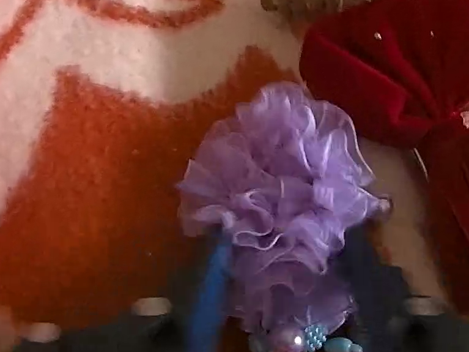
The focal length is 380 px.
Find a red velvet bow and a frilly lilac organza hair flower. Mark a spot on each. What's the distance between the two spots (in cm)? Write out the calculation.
Red velvet bow: pixel (403, 64), depth: about 13.7 cm
Frilly lilac organza hair flower: pixel (281, 175), depth: about 11.3 cm
Gap in the image plane: about 6.1 cm
Depth gap = 13.7 - 11.3 = 2.4 cm
Straight-line distance = sqrt(gap in the image plane^2 + depth gap^2) = sqrt(6.1^2 + 2.4^2) = 6.6 cm
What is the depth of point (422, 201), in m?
0.14
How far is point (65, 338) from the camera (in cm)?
6.5
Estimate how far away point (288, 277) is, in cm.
10.2
